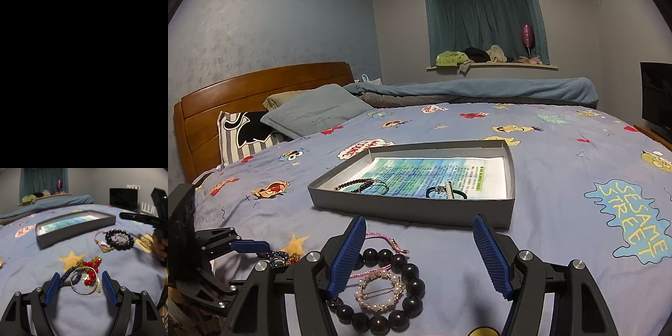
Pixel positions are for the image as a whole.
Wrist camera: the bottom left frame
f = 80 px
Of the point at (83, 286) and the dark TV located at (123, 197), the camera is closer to the point at (83, 286).
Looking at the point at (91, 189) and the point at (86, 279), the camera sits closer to the point at (86, 279).
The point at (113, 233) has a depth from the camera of 20.8 cm.
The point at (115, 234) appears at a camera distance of 20.5 cm.
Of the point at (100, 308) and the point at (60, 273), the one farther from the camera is the point at (60, 273).
